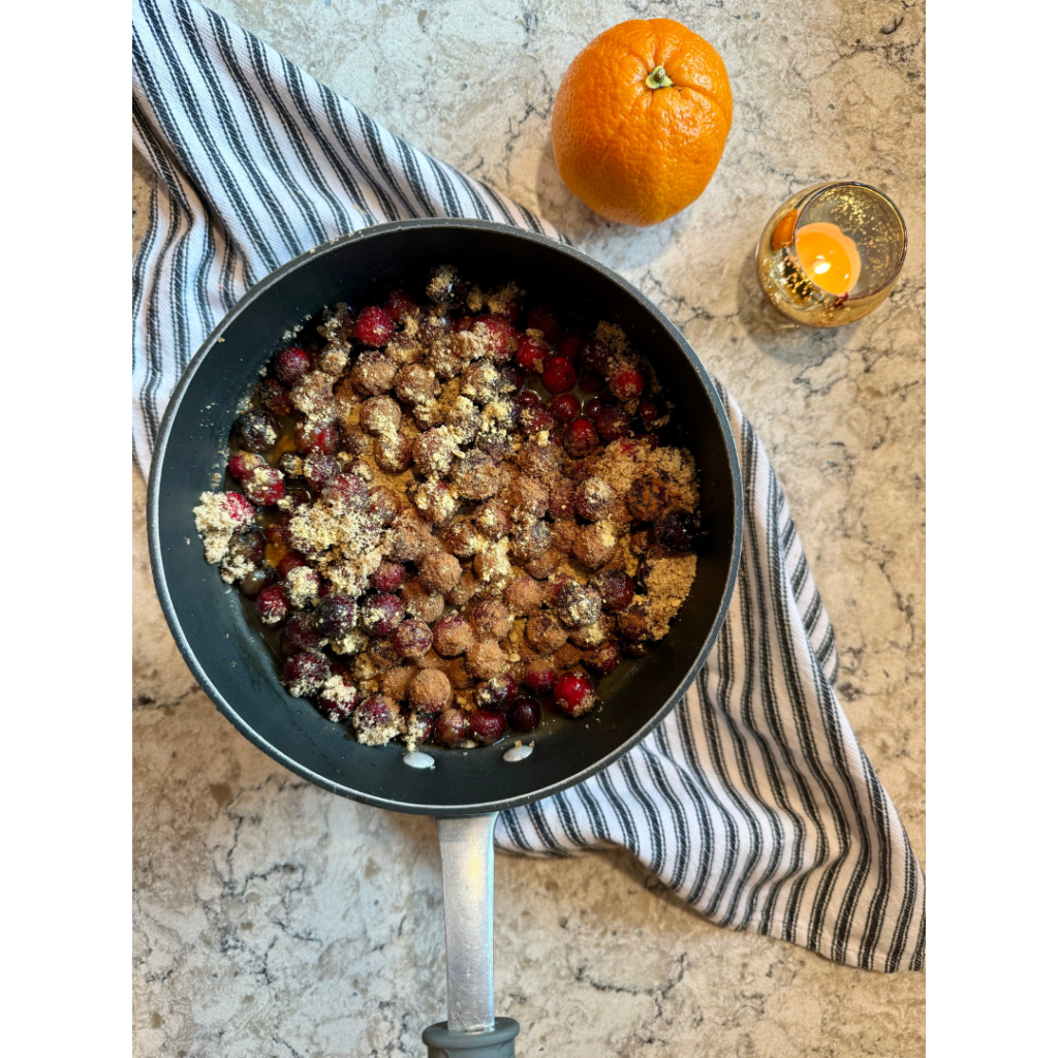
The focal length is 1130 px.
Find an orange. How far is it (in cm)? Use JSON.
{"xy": [643, 120], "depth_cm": 43.3}
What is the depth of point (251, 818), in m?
0.488
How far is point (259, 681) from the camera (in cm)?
46.4
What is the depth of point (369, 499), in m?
0.458
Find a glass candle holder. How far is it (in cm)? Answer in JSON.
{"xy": [832, 253], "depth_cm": 48.6}
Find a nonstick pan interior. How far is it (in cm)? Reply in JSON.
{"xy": [246, 648], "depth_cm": 46.7}
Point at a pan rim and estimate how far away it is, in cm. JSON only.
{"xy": [160, 556], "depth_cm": 42.2}
